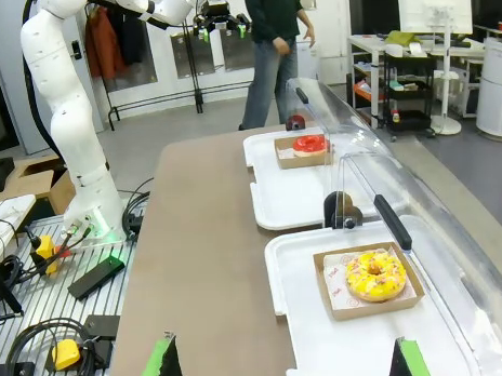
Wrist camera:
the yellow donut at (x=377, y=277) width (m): 0.092
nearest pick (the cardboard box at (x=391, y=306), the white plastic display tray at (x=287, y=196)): cardboard box
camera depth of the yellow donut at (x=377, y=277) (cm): 57.4
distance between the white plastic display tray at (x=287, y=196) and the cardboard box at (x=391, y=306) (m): 0.373
